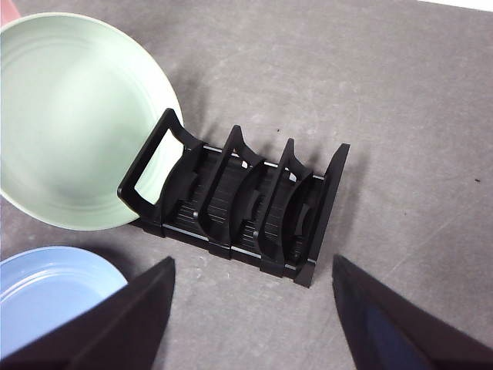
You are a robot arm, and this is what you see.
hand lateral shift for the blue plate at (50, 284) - left 20 centimeters
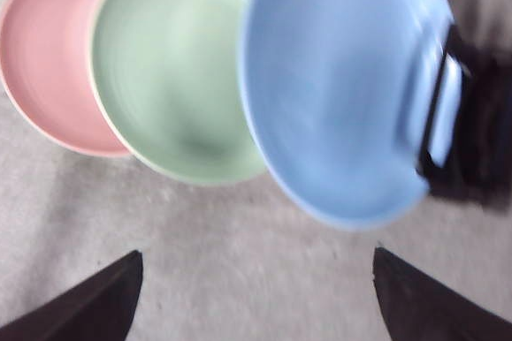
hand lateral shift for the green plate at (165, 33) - left 8 centimeters
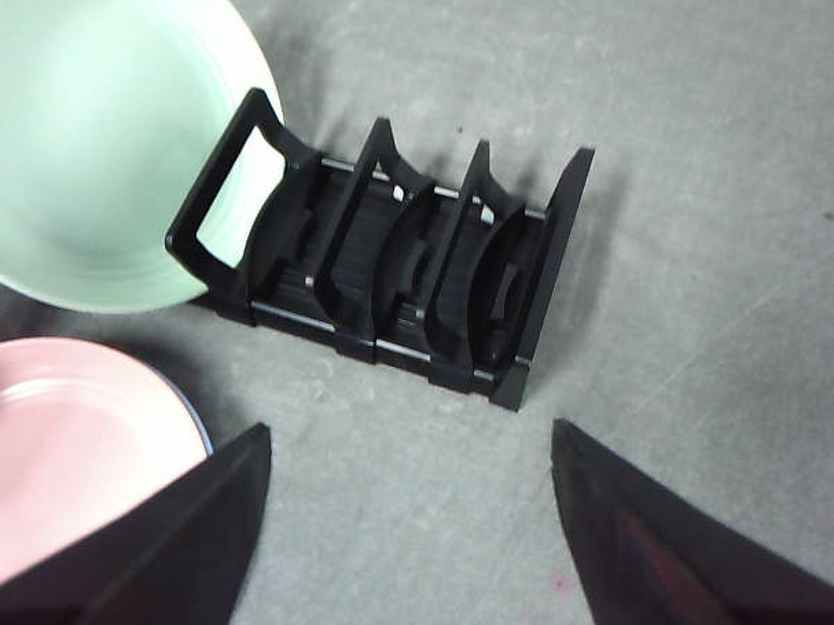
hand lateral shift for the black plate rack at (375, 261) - left 2 centimeters
